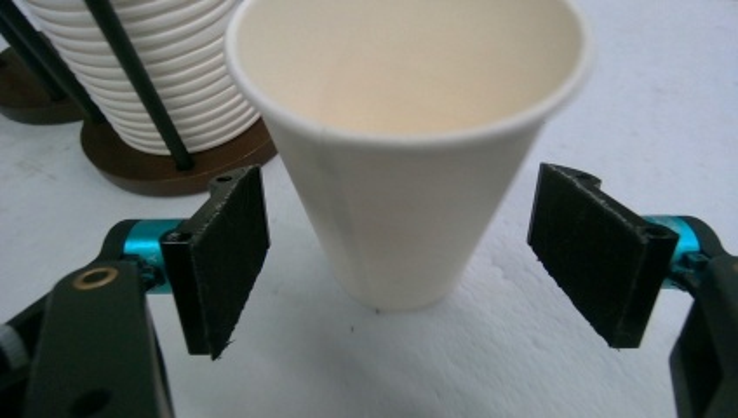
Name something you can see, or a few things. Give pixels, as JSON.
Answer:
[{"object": "single white paper cup", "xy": [409, 157]}]

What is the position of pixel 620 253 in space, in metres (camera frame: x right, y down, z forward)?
(0.048, 0.008, 0.072)

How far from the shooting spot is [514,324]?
12.7 centimetres

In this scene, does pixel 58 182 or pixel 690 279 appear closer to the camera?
pixel 690 279

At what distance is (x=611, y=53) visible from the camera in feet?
0.73

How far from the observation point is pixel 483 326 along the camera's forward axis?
0.416ft

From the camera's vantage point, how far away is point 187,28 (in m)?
0.14

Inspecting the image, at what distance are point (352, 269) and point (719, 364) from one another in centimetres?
8.1

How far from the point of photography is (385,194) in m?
0.07

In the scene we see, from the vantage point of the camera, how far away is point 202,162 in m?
0.17

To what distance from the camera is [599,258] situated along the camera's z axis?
78 millimetres

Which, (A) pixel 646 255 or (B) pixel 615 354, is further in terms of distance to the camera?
(B) pixel 615 354

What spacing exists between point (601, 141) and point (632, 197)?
35mm

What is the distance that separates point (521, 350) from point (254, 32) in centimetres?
12.0

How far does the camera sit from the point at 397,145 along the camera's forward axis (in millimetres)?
61

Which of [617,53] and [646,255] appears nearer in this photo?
[646,255]

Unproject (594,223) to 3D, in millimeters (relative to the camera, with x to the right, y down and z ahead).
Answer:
(48, 3, 79)
